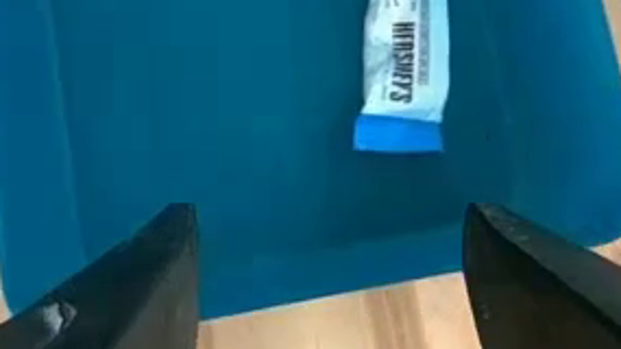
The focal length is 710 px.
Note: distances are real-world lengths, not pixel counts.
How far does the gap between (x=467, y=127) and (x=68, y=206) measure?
0.150 m

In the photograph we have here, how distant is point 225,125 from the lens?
26.3 cm

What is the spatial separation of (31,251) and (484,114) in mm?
170

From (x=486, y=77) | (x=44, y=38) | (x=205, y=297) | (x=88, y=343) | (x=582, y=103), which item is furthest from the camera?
(x=486, y=77)

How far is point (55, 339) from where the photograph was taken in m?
0.065

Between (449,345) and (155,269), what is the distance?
203 mm

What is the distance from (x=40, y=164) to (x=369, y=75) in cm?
11.9

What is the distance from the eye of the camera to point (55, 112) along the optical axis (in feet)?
0.826

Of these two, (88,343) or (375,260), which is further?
(375,260)

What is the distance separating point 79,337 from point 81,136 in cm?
20.3

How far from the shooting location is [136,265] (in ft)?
0.272

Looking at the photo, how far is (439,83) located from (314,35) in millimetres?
51

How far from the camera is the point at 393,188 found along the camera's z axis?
0.268 m

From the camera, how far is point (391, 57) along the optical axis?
0.851ft

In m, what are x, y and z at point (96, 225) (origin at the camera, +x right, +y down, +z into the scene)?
(-0.077, 0.018, 0.254)

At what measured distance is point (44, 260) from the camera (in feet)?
0.706

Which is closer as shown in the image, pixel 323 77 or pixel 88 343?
pixel 88 343

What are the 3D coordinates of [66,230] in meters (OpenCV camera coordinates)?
(-0.085, 0.019, 0.245)

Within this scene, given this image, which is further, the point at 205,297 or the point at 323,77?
the point at 323,77

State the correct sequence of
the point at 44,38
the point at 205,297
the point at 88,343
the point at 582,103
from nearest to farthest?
the point at 88,343, the point at 205,297, the point at 582,103, the point at 44,38

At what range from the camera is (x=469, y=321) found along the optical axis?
0.267m

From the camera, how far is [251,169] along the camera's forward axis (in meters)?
0.263

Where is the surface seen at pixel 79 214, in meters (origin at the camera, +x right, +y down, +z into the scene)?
(-0.083, 0.014, 0.253)
